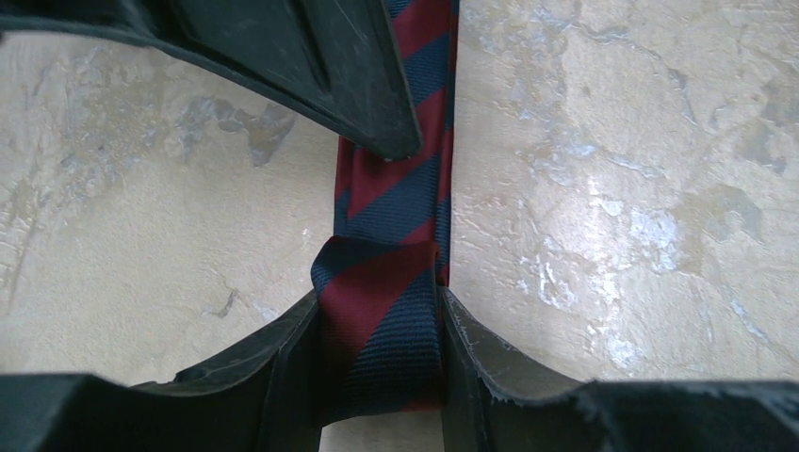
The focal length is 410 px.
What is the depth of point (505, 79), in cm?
17.5
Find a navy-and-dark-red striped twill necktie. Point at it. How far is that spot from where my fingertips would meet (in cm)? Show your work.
Where the fingertips would meet: pixel (384, 295), depth ≈ 14.8 cm
Navy-and-dark-red striped twill necktie: pixel (381, 264), depth ≈ 12.6 cm
Forward = object depth - fingertip depth = 12.6 - 14.8 = -2.2 cm
Right of the fingertips ≈ 0.0 cm
Down from the fingertips ≈ -1.3 cm
Straight-line distance = √(forward² + right² + down²) = √((-2.2)² + 0.0² + (-1.3)²) = 2.6 cm
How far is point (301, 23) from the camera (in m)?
0.111
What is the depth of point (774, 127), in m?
0.156
